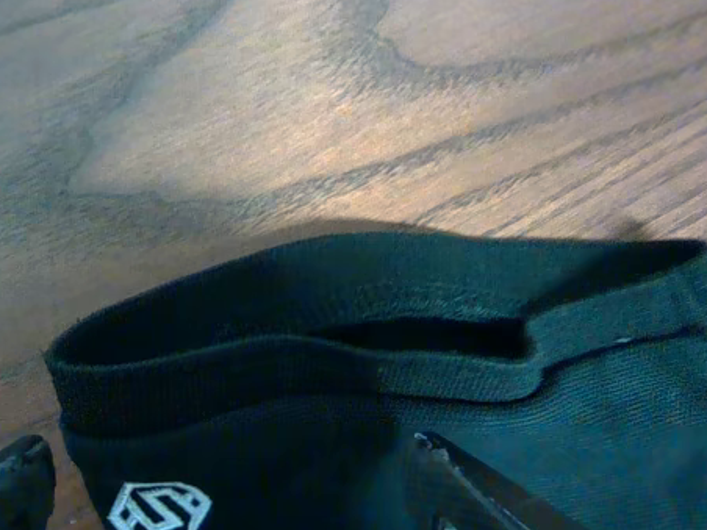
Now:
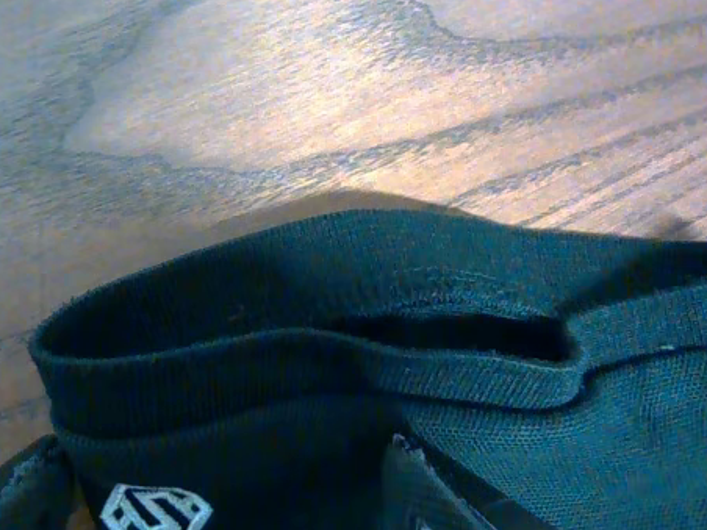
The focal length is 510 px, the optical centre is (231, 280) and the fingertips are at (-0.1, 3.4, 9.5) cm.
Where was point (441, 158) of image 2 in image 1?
[410, 178]
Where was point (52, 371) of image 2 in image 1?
[66, 378]
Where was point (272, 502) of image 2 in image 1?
[267, 494]
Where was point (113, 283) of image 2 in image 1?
[120, 303]
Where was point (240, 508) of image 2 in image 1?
[237, 501]
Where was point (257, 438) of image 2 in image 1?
[249, 437]
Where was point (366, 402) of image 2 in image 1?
[345, 400]
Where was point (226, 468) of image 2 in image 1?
[223, 462]
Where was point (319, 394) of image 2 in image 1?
[304, 396]
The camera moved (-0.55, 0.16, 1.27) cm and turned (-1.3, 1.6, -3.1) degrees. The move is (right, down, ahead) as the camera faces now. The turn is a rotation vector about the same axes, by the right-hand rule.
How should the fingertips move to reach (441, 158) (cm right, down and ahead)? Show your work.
Same point in image 1: (410, 178)
Lens distortion: small
With the camera's turn undone = (410, 178) rotated by (1.3, -1.6, 3.1) degrees = (400, 176)
Disparity in x = 400 − 441 = -41 px
Pixels from centre = 400 − 231 = 169 px
Depth = (focal length × move right − pixels from centre × move ahead) ÷ disparity = (510 × (-0.55) − 169 × 1.27) ÷ (-41) = (-280.5 − 214.63) ÷ (-41) = -495.13 ÷ (-41) = 12.1 cm
Right of the camera = (x − centre x) × depth ÷ focal length = (441 − 231) × 12.1 ÷ 510 = 5.0 cm
Down from the camera = (y − centre y) × depth ÷ focal length = (158 − 280) × 12.1 ÷ 510 = -2.9 cm
From the fingertips = (right, down, depth) − fingertips = (5.0, -2.9, 12.1) − (-0.1, 3.4, 9.5) = (5.1, -6.3, 2.6) cm
Between the fingers? no
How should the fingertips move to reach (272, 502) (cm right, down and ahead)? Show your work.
Same point in image 1: (267, 494)
Lens distortion: small
With the camera's turn undone = (267, 494) rotated by (1.3, -1.6, 3.1) degrees = (241, 481)
Disparity in x = 241 − 272 = -31 px
Pixels from centre = 241 − 231 = 10 px
Depth = (focal length × move right − pixels from centre × move ahead) ÷ disparity = (510 × (-0.55) − 10 × 1.27) ÷ (-31) = (-280.5 − 12.7) ÷ (-31) = -293.2 ÷ (-31) = 9.5 cm
Right of the camera = (x − centre x) × depth ÷ focal length = (272 − 231) × 9.5 ÷ 510 = 0.8 cm
Down from the camera = (y − centre y) × depth ÷ focal length = (502 − 280) × 9.5 ÷ 510 = 4.1 cm
From the fingertips = (right, down, depth) − fingertips = (0.8, 4.1, 9.5) − (-0.1, 3.4, 9.5) = (0.9, 0.7, 0.0) cm
Between the fingers? yes
